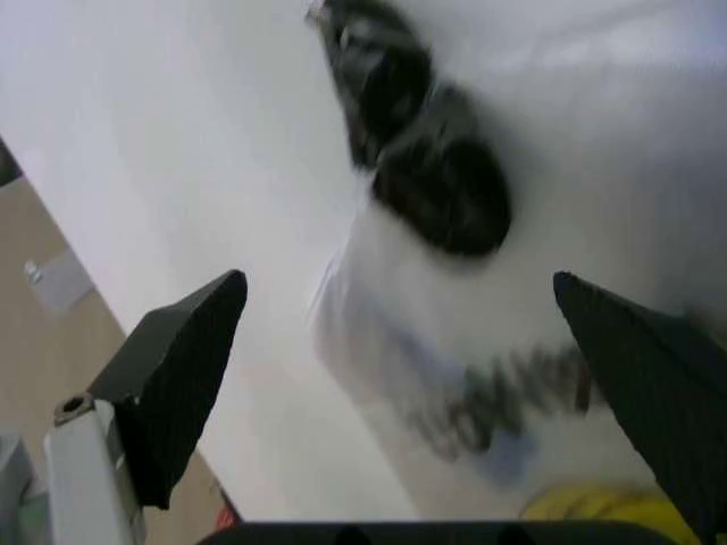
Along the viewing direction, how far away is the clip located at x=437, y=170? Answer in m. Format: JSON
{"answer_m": 0.160}

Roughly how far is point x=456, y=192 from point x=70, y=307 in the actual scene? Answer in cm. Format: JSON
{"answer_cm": 189.4}

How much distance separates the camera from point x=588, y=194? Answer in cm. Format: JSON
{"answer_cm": 14.7}

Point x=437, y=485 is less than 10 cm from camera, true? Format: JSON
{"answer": false}

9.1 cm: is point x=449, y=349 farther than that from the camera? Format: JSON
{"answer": true}

